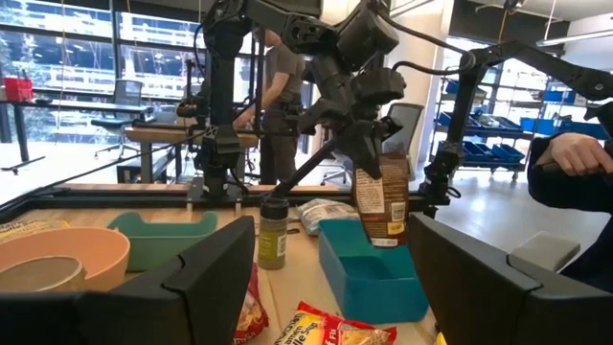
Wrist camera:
From the fingertips, how far forward (along the gripper axis) is the bag at pixel (380,199)? In m, please. Answer: 0.283 metres
Check whether the bag at pixel (380,199) lies right of the TCP. Answer: yep
